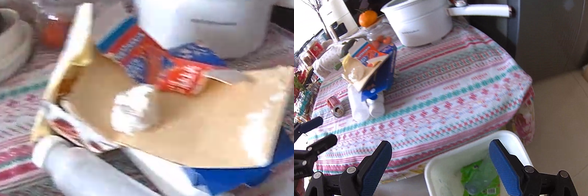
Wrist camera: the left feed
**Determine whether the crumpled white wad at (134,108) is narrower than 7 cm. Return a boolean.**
True

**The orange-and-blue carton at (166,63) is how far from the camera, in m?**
It's about 0.320 m away.

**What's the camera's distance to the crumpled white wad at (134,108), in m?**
0.254 m or so.

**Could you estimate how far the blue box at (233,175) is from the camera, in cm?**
Its depth is about 24.3 cm.

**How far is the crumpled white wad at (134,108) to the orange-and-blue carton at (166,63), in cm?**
Approximately 9.0 cm.

